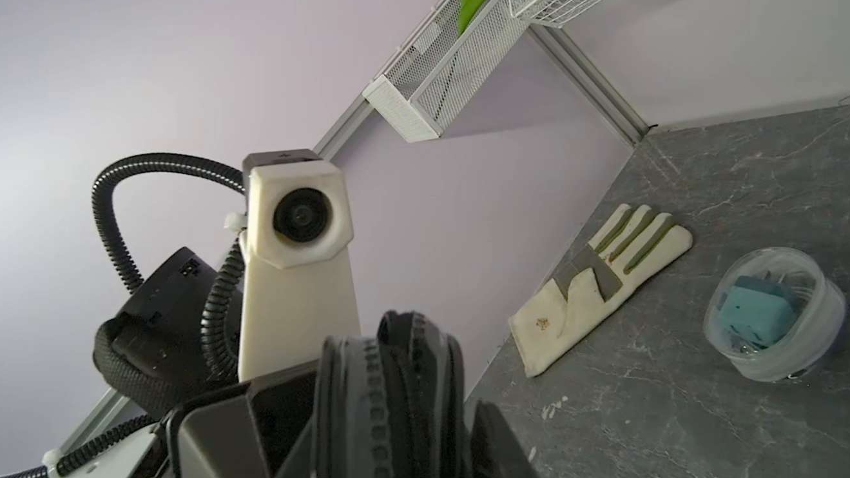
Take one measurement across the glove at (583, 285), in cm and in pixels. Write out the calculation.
Physical span ~ 25.7 cm
Edges: (516, 343), (669, 214)
Span in pixels = sqrt((669 - 516)**2 + (343 - 214)**2) = 200 px
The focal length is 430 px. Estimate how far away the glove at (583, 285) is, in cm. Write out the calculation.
Distance = focal length * physical span / span in pixels = 430 * 25.7 / 200 = 55.3 cm
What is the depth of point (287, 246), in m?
0.13
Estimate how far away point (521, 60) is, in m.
0.74
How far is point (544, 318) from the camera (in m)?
0.61
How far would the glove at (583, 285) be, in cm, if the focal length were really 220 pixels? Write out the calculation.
Distance = focal length * physical span / span in pixels = 220 * 25.7 / 200 = 28.3 cm
